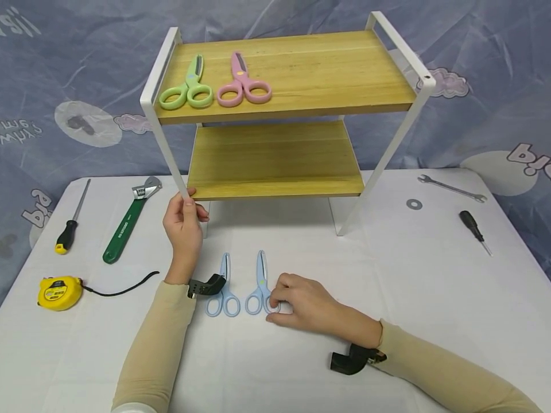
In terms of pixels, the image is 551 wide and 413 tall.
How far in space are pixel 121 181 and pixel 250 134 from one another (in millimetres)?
384

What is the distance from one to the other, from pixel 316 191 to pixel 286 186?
5.0 cm

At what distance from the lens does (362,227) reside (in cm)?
58.6

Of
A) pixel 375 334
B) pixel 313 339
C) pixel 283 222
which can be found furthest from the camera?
pixel 283 222

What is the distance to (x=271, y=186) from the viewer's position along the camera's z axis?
0.447 metres

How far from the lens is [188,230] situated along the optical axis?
0.425 m

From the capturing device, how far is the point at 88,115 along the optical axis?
510 mm

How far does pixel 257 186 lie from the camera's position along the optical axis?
0.446 metres

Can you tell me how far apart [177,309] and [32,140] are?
1.771ft

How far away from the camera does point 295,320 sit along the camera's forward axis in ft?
1.433

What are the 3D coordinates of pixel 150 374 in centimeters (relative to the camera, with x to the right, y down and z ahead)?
(-17.2, 25.7, 35.6)

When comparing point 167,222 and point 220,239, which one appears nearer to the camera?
point 167,222

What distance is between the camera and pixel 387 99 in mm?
302

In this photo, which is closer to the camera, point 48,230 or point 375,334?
point 375,334

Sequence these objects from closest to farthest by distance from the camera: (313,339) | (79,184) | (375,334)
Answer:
1. (375,334)
2. (313,339)
3. (79,184)

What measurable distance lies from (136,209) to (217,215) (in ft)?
0.647

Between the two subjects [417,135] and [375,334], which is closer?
[375,334]

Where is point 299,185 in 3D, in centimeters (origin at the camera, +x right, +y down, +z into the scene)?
(3.8, -3.8, 45.0)

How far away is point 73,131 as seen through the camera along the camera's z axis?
541 millimetres

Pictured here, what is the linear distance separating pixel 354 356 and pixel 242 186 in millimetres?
327

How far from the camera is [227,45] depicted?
39.0 centimetres

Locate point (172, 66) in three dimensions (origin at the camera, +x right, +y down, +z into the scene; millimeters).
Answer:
(-139, -211, 354)

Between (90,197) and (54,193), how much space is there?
0.352 feet
